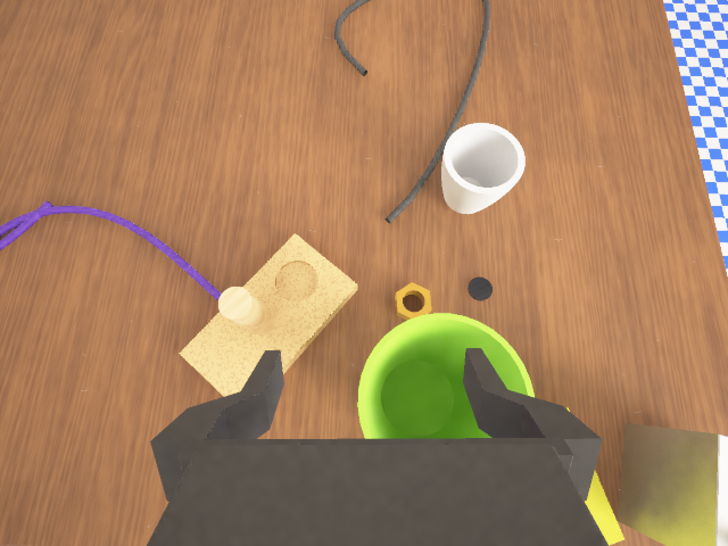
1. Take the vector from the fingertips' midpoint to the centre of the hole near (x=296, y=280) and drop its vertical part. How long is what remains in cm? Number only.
9.0
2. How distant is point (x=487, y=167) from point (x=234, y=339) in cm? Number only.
23.8
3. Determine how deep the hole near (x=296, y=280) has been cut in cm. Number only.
0.4
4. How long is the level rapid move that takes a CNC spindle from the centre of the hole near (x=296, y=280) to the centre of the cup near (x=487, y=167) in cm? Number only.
16.0
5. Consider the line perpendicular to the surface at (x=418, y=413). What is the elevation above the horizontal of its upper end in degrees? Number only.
90
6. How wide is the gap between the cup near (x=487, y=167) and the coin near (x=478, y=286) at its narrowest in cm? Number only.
5.3
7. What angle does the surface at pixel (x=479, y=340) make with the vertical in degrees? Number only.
7
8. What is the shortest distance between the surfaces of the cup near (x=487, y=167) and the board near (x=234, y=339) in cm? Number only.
9.9
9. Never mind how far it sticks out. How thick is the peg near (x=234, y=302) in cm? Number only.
1.9
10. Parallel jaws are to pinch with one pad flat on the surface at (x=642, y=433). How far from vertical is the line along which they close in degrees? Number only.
90
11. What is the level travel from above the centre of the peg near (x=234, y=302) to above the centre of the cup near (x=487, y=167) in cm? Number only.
19.6
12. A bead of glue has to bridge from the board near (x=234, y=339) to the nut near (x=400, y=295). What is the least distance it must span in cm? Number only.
3.0
